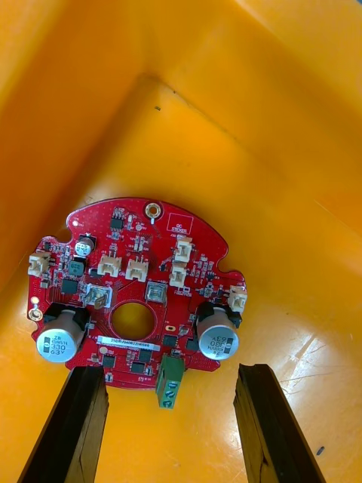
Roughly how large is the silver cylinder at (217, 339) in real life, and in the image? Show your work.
Physical span ≈ 1.7 cm
Edge pixels: (210, 315), (223, 359)
Apparent span = √((223 − 210)² + (359 − 315)²) = 46 px
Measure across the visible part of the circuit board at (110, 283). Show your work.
Physical span ≈ 7.1 cm
Edge pixels: (31, 255), (196, 314)
Apparent span = √((196 − 31)² + (314 − 255)²) = 175 px
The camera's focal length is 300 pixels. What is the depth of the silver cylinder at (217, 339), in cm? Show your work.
Depth = focal length × physical span / apparent span = 300 × 1.7 / 46 = 11.1 cm
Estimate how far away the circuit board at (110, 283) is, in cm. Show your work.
Depth = focal length × physical span / apparent span = 300 × 7.1 / 175 = 12.2 cm
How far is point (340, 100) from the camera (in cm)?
6.8
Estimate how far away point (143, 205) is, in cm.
11.5
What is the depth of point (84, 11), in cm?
6.9
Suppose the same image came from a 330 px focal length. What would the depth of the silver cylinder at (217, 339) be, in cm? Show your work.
Depth = focal length × physical span / apparent span = 330 × 1.7 / 46 = 12.2 cm
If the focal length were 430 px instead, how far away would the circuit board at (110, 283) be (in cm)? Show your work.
Depth = focal length × physical span / apparent span = 430 × 7.1 / 175 = 17.4 cm
